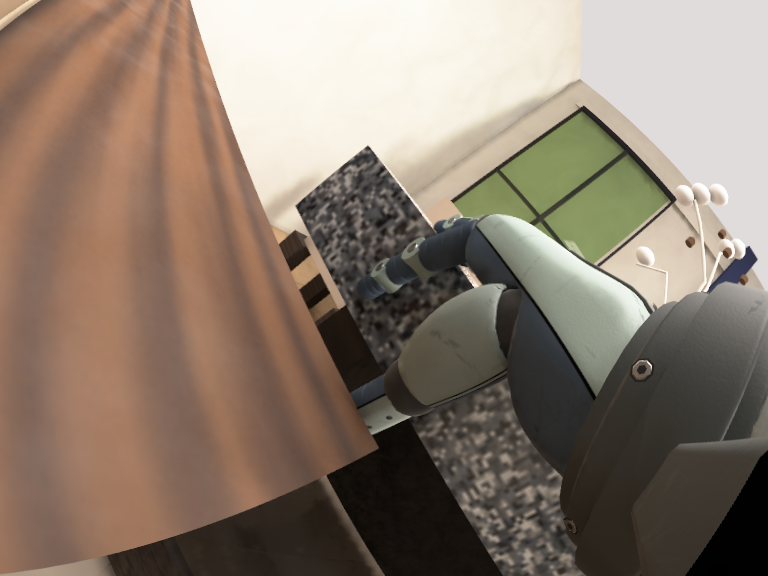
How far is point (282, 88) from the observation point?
1513 mm

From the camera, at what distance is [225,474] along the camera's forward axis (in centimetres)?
5.1

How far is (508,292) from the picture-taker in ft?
0.269

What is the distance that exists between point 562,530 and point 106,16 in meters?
0.332

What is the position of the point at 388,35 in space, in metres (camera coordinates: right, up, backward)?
(0.024, 1.336, -1.505)

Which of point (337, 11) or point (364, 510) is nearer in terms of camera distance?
point (364, 510)

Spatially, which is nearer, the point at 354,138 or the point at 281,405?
the point at 281,405

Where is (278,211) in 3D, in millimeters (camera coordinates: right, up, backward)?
(-725, 526, -2277)

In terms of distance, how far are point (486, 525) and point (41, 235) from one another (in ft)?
0.616

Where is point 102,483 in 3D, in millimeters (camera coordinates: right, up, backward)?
(-38, -27, -31)

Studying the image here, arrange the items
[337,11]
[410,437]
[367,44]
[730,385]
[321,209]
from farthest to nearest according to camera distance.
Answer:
1. [367,44]
2. [337,11]
3. [410,437]
4. [321,209]
5. [730,385]

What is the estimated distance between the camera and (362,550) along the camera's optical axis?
1079 mm

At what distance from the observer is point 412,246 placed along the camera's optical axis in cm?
14.9

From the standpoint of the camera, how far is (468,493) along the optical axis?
0.139 meters

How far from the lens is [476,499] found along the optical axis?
0.137 meters

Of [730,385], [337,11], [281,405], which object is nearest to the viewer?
[730,385]

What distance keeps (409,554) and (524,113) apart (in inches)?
125.32

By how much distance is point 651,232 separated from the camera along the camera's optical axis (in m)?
2.065

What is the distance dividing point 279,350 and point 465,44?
2.314 m

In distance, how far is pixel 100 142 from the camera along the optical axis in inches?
2.60

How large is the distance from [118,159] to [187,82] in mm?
113

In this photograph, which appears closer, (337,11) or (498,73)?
(337,11)

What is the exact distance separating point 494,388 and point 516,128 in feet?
10.136
